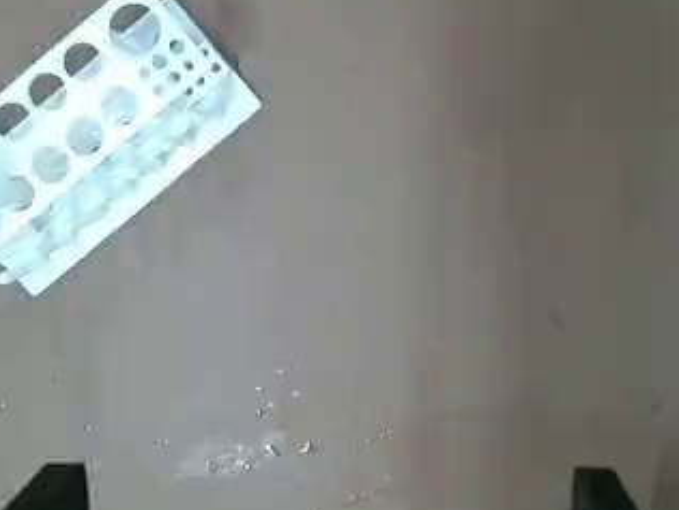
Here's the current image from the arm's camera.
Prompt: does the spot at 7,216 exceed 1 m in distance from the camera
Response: no

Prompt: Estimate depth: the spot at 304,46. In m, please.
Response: Its depth is about 0.588 m.

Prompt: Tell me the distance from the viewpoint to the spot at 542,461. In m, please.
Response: About 0.640 m.

